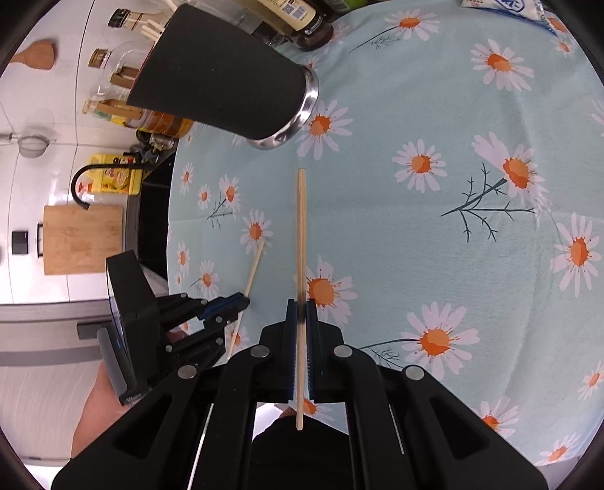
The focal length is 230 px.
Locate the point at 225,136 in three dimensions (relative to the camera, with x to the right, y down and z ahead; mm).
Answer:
(-110, -171, 305)

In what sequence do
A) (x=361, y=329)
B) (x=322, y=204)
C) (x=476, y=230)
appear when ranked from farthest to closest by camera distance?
(x=322, y=204) → (x=361, y=329) → (x=476, y=230)

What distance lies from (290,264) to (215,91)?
173 mm

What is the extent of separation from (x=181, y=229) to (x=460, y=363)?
0.450 meters

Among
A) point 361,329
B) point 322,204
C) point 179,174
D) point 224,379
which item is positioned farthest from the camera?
point 179,174

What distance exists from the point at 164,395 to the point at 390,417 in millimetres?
65

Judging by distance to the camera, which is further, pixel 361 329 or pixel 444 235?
pixel 361 329

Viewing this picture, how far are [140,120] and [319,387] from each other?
51.0 cm

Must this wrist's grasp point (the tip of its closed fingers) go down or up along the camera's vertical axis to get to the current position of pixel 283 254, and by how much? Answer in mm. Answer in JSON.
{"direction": "up", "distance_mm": 32}

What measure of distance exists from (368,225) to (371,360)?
11.9 centimetres

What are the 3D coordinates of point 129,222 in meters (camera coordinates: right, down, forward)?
(-0.659, -0.110, 0.719)

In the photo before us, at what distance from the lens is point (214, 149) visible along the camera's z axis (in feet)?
1.057

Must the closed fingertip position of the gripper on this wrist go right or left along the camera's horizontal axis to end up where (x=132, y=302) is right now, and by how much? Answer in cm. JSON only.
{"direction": "left", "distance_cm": 11.0}

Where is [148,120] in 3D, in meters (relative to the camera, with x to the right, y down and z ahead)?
(-0.296, -0.257, 0.332)

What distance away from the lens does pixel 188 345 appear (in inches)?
7.34

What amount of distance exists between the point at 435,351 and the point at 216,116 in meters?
0.269

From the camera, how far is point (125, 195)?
2.265 ft

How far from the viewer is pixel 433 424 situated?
41mm

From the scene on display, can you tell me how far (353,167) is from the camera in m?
0.179

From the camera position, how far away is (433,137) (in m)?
0.135

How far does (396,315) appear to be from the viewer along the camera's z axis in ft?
0.520

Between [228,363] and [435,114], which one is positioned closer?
[228,363]

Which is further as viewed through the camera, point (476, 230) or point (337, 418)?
point (337, 418)

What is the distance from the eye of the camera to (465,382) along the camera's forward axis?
118 mm

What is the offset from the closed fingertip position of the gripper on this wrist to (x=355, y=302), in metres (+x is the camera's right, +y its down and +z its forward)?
(0.044, 0.006, 0.052)

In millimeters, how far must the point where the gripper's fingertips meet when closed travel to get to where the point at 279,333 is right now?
38

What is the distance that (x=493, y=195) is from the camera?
0.362 ft
